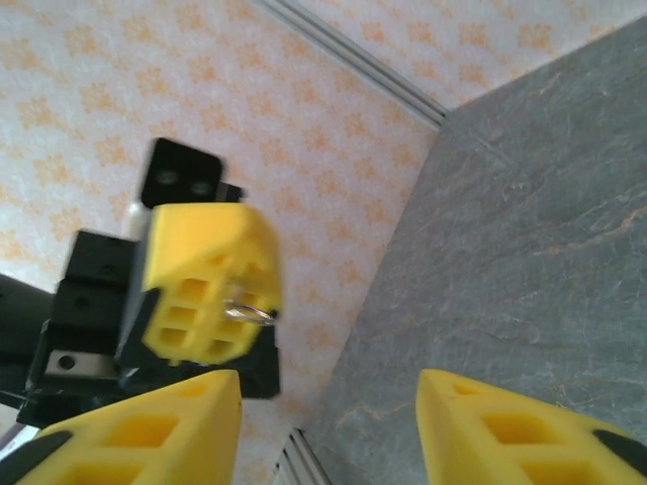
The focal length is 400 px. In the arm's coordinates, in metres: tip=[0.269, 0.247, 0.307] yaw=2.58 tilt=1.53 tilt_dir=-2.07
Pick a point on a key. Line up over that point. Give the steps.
Key: pixel (251, 311)
Where the gripper would land: right of the image
Offset right in the image ≈ -0.028 m
Offset up in the image ≈ 0.047 m
Image right, in the arm's axes = (cos(yaw), sin(yaw)) = (cos(2.58), sin(2.58)) = (-0.846, 0.533)
Image up, in the arm's axes = (-sin(yaw), cos(yaw)) = (-0.533, -0.846)
Move = offset right * image right + offset up * image up = -0.028 * (-0.846, 0.533) + 0.047 * (-0.533, -0.846) = (-0.001, -0.055) m
New position = tip + move = (0.269, 0.247) + (-0.001, -0.055) = (0.268, 0.192) m
Length of the move = sqrt((-0.001)^2 + (-0.055)^2) = 0.055 m
Lined up to begin with (within 0.02 m)? 0.055 >= 0.02, so no
